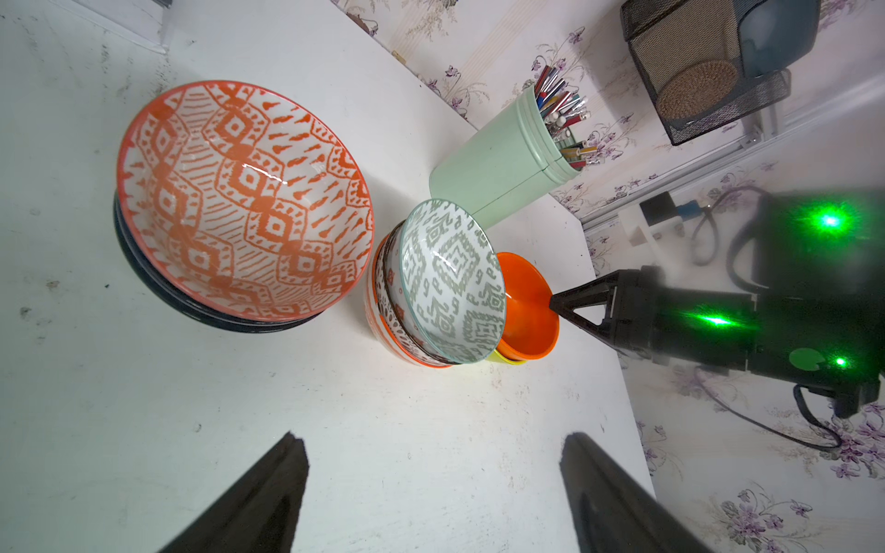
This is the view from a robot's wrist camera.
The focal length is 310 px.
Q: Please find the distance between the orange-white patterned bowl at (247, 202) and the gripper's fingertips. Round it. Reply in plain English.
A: Around 18 cm to the orange-white patterned bowl at (247, 202).
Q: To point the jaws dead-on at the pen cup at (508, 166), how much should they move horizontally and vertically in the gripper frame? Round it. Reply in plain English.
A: In gripper coordinates, pointing the fingers straight at the pen cup at (508, 166) calls for a shift of 8 cm right and 3 cm up.
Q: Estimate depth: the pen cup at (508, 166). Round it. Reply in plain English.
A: Its depth is about 33 cm.
